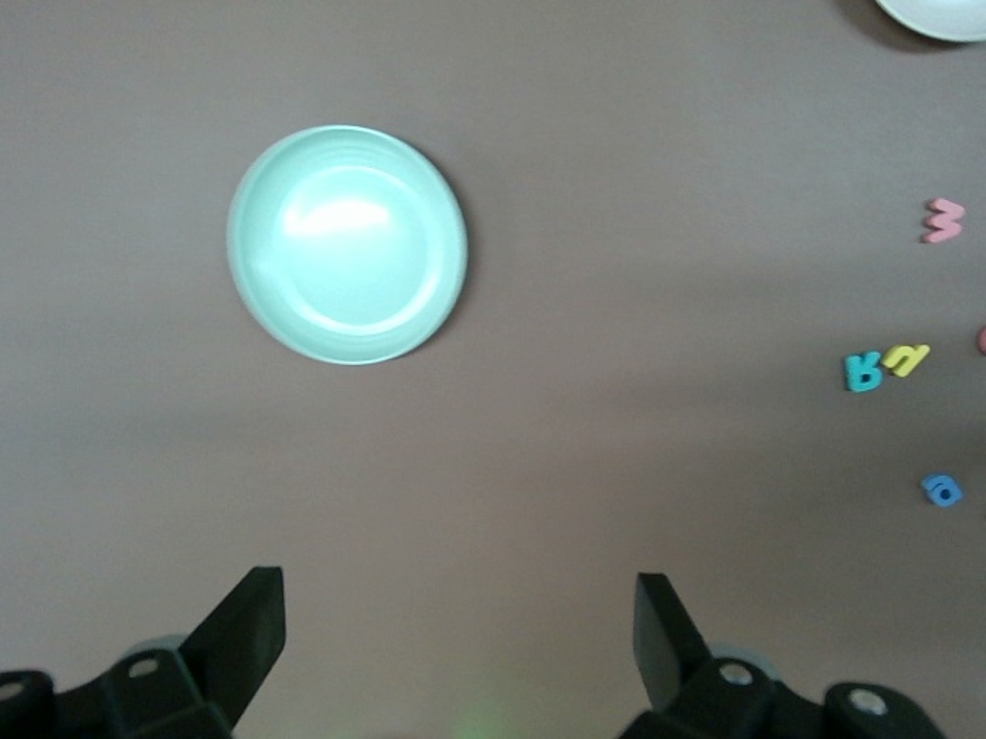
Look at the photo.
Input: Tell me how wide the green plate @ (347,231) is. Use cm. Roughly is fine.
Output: Approx. 20 cm.
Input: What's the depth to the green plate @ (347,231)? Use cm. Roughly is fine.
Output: Approx. 52 cm.
